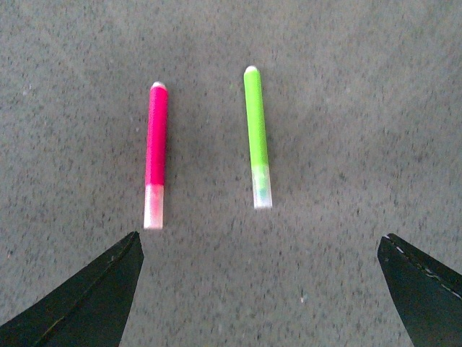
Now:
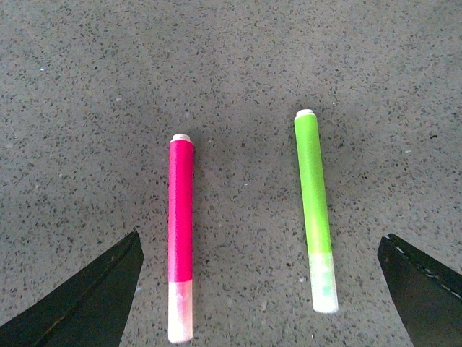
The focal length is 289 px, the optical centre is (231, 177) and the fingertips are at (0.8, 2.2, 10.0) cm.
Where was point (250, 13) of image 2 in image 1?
out of view
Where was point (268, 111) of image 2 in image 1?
[226, 71]
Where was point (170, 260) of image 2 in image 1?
[146, 174]
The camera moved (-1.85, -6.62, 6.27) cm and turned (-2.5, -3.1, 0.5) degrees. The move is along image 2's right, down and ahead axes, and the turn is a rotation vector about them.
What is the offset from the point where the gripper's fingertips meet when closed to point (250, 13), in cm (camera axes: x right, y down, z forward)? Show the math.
Match in image 1: out of view, so can't triangulate
Estimated depth ≈ 22.4 cm
Right of the camera = (x - centre x) · depth / focal length = (250 - 231) · 22.4 / 289 = 1.5 cm
Down from the camera = (y - centre y) · depth / focal length = (13 - 177) · 22.4 / 289 = -12.7 cm
Offset = (right, down, depth) - fingertips = (1.5, -12.7, 22.4) - (0.8, 2.2, 10.0) = (0.7, -14.9, 12.4) cm
Between the fingers? no
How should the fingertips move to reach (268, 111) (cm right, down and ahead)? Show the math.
Match in image 1: (226, 71)
Lens distortion: small
With the camera's turn undone = (226, 71) rotated by (2.5, 3.1, -0.5) degrees = (241, 56)
Shift in y = 56 - 111 = -55 px
Pixels from centre = 56 - 177 = -121 px
Depth = (focal length · move down - pixels from centre · move ahead) / shift = (289 · (-6.62) - (-121) · 6.27) / (-55) = (-1913.18 - (-758.67)) / (-55) = -1154.51 / (-55) = 21.0 cm
Right of the camera = (x - centre x) · depth / focal length = (268 - 231) · 21.0 / 289 = 2.7 cm
Down from the camera = (y - centre y) · depth / focal length = (111 - 177) · 21.0 / 289 = -4.8 cm
Offset = (right, down, depth) - fingertips = (2.7, -4.8, 21.0) - (0.8, 2.2, 10.0) = (1.9, -7.0, 11.0) cm
Between the fingers? no
